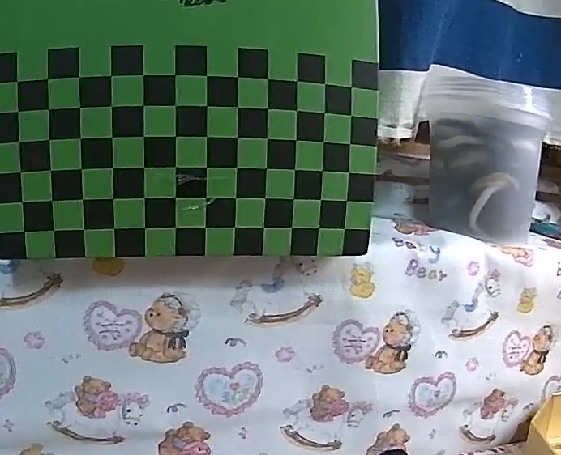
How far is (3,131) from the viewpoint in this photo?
0.182 m

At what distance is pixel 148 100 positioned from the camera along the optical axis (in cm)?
19.8

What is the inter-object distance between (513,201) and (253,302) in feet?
0.631

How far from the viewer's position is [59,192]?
194mm

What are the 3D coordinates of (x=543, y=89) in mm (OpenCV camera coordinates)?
(237, -126, 385)

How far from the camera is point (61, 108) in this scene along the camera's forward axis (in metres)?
0.187

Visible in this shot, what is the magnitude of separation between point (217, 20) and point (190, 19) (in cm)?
1.1

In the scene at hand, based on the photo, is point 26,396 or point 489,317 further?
point 489,317

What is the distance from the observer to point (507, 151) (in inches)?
11.94

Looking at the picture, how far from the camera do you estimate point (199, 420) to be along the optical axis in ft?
0.834

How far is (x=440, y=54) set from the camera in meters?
0.342

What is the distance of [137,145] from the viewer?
200 mm

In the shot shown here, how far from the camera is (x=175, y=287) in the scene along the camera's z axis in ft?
0.779

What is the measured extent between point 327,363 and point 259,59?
164 millimetres

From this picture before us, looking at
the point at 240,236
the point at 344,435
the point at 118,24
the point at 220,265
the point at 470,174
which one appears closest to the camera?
the point at 118,24

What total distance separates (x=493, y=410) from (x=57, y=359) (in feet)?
0.950

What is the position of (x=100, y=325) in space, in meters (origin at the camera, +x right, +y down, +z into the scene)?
(-0.087, 0.048, 0.229)

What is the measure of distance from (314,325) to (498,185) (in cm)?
15.8

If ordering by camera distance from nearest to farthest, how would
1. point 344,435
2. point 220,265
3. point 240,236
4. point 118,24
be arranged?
1. point 118,24
2. point 240,236
3. point 220,265
4. point 344,435

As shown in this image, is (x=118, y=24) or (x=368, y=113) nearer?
(x=118, y=24)

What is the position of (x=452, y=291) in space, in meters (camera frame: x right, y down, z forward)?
(0.105, 0.034, 0.286)

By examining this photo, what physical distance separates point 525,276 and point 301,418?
17.2 centimetres

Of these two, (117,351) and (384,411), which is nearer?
(117,351)
